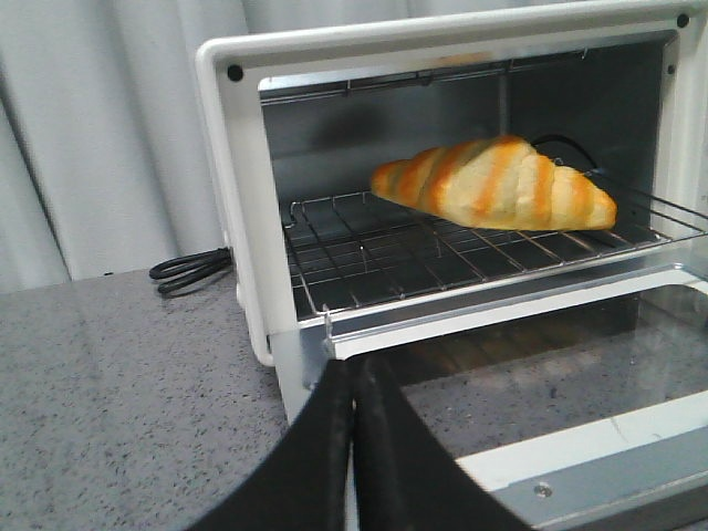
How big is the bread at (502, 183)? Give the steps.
Actual size ≈ 13.9 cm
Opposite edges: (372, 183), (592, 183)
Size in pixels = 592 − 372 = 220 px
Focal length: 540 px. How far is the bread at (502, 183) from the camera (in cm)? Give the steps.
Depth = focal length × actual size / size in pixels = 540 × 13.9 / 220 = 34.1 cm
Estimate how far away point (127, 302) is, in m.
0.51
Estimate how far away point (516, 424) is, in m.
0.28
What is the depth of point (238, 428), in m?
0.31
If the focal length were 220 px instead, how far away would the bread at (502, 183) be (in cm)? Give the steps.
Depth = focal length × actual size / size in pixels = 220 × 13.9 / 220 = 13.9 cm
